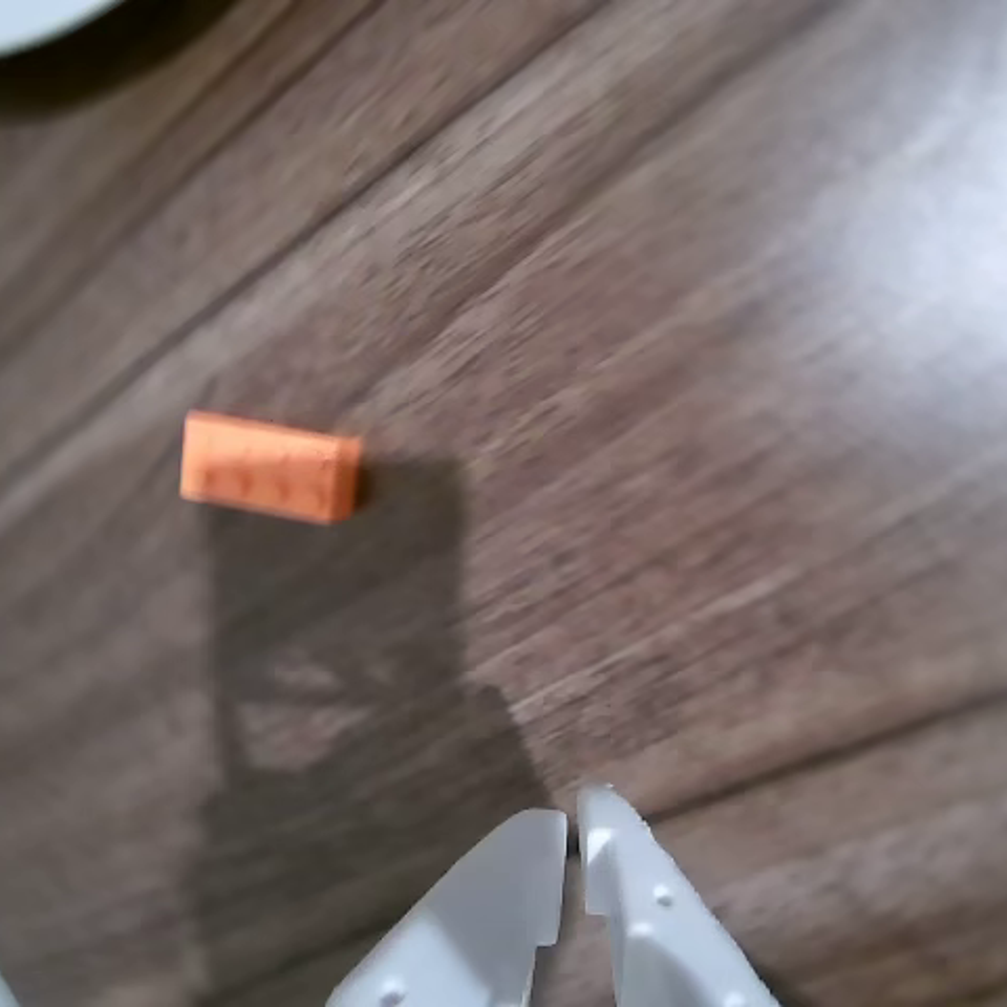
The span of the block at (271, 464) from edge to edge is 0.018 m.
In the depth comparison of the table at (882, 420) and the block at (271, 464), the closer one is the table.
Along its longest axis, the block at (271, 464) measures 0.038 m.
